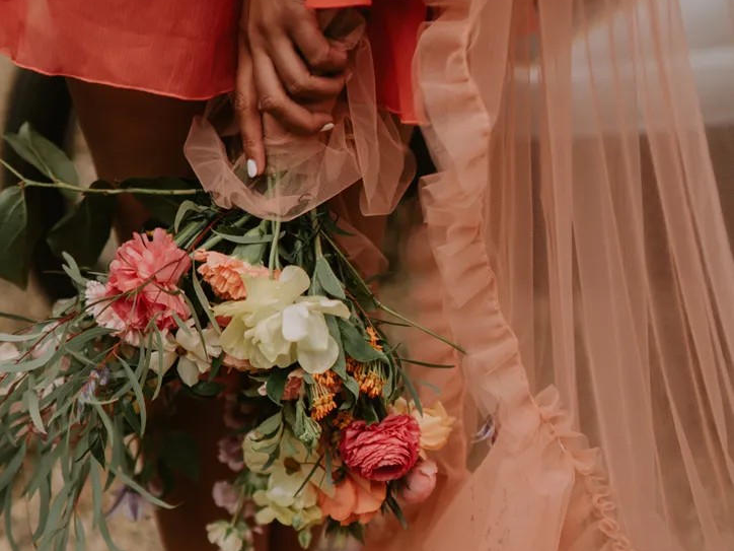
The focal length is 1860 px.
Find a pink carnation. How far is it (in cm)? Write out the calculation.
Location: (142, 287)
Endpoints: (111, 329), (174, 243)
Apparent span = √((174 - 111)² + (329 - 243)²) = 107 px
Actual span ≈ 6.9 cm
Depth = focal length × actual span / apparent span = 1860 × 6.9 / 107 = 119.9 cm
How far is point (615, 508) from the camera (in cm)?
127.2
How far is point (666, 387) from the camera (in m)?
1.252
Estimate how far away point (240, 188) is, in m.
1.207
